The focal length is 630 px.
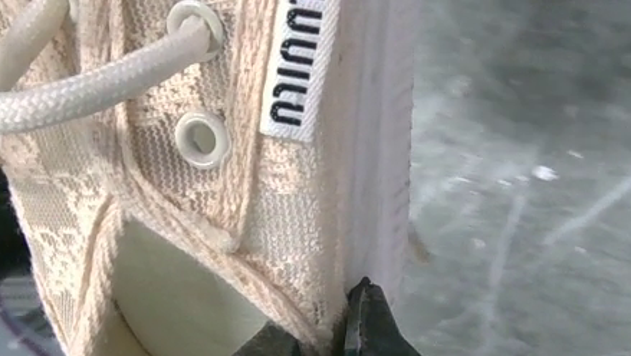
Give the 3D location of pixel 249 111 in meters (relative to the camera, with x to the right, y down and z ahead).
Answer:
(-0.010, -0.010, 0.097)

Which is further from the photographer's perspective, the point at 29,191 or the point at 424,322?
the point at 424,322

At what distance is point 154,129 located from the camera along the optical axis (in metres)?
0.10

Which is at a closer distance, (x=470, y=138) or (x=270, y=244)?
(x=270, y=244)

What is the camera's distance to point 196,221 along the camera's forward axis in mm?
104

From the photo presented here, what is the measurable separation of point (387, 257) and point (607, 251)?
0.527 feet

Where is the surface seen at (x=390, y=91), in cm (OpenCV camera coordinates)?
(1.4, -1.6, 11.8)

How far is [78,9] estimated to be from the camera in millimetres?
104

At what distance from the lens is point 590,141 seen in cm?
25.0

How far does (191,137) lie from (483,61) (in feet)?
0.63

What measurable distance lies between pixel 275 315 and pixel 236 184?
0.02 meters

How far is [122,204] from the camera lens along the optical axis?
0.360ft

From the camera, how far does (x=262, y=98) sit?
9.6 centimetres

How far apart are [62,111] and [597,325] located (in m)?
0.25

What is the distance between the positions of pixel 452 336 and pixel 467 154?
9.7cm

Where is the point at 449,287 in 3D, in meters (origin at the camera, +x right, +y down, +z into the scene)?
(0.066, 0.055, 0.303)

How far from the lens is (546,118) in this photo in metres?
0.26

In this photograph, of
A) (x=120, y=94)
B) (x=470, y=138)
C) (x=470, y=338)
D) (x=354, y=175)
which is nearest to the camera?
(x=120, y=94)

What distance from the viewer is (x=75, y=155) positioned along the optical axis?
0.12 metres

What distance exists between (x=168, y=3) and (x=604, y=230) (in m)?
0.22

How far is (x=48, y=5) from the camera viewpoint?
105mm

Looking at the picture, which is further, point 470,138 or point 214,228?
point 470,138

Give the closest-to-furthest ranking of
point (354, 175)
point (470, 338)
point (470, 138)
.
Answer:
point (354, 175), point (470, 138), point (470, 338)
